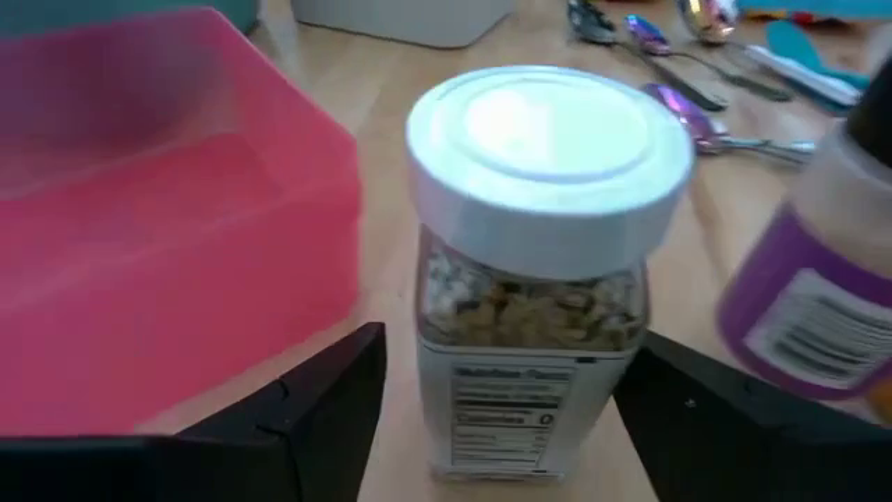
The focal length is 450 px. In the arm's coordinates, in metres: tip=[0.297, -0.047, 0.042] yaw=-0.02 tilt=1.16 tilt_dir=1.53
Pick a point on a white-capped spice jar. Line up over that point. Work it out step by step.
White-capped spice jar: at (537, 265)
Going straight down, the gripper lands at: (491, 335)
Error right in the picture ≈ 0.001 m
Error up in the picture ≈ -0.020 m (measured in the arm's xy plane; from this camera angle, the point appears above the landing spot)
Picture right, in the arm's axes = (cos(yaw), sin(yaw)) = (cos(-0.02), sin(-0.02)) = (1.000, -0.020)
Picture up, in the arm's axes = (-sin(yaw), cos(yaw)) = (0.020, 1.000)
Move = error right * picture right + error up * picture up = 0.001 * (1.000, -0.020) + (-0.020) * (0.020, 1.000) = (0.001, -0.020) m
Goal = tip + move = (0.297, -0.047) + (0.001, -0.020) = (0.298, -0.067) m
Distance to move = sqrt(0.001^2 + (-0.020)^2) = 0.02002 m
Lined up before the move (within 0.02 m)? 0.02002 >= 0.02, so no
